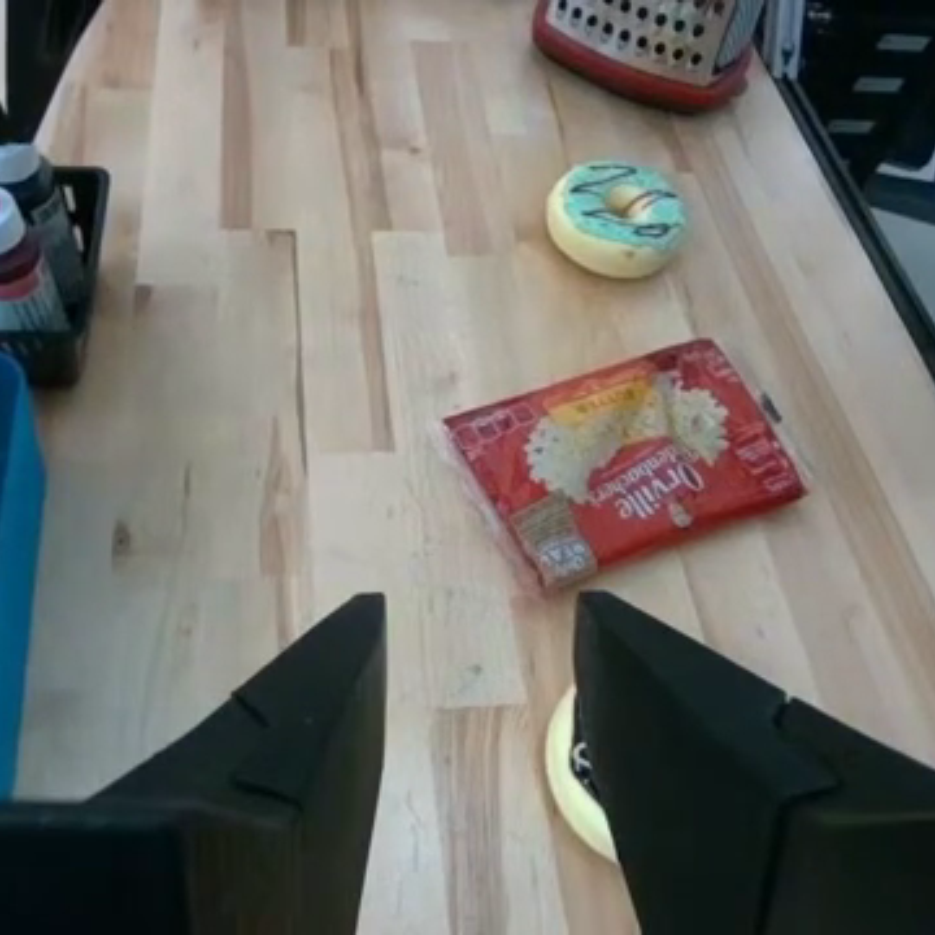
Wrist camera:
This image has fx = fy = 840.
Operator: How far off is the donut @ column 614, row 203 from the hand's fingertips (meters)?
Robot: 0.437 meters
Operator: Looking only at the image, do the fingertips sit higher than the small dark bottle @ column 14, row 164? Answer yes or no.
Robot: no
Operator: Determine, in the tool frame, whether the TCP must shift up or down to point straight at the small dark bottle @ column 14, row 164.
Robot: up
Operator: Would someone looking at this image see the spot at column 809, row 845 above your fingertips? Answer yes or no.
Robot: no
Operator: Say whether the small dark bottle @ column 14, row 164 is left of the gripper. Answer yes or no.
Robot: yes
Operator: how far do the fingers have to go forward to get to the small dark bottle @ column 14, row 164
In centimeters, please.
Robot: 28.5 centimeters
